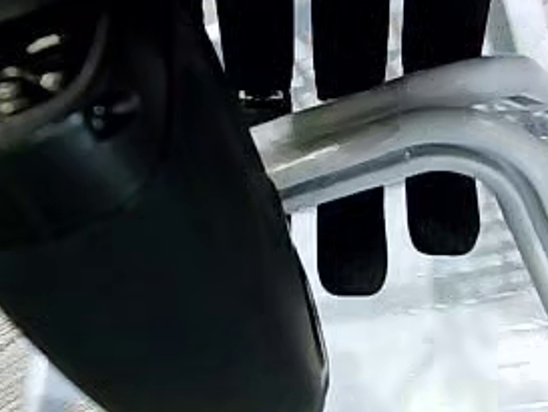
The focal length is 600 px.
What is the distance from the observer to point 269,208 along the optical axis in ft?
0.248

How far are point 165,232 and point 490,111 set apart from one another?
5.4cm

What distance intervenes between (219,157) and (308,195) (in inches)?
1.14

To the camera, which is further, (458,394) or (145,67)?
(458,394)

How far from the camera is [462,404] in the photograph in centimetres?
34.3

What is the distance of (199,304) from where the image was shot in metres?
0.073

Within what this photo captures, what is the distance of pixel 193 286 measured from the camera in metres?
0.071

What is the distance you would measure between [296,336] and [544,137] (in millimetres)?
52

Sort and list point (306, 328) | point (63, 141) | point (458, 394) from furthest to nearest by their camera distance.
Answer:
point (458, 394) > point (306, 328) > point (63, 141)

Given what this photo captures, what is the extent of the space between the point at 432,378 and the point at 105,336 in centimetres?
31.8

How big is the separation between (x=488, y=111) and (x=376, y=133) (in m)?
0.018

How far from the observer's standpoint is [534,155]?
0.298ft

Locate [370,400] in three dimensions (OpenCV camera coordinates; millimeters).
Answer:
(57, 115, 361)

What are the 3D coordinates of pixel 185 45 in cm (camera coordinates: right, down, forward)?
(-0.9, -1.7, 6.3)

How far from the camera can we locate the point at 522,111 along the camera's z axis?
0.093 m

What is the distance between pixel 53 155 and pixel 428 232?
0.085 m

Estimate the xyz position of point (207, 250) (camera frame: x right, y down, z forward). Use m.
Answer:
(-0.007, 0.005, 0.069)

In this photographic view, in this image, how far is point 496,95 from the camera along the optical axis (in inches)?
3.57

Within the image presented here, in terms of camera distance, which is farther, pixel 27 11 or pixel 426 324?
pixel 426 324

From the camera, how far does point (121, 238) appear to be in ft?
0.205

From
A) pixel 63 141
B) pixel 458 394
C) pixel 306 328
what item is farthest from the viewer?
pixel 458 394

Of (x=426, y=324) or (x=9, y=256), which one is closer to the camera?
(x=9, y=256)

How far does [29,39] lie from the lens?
0.059m
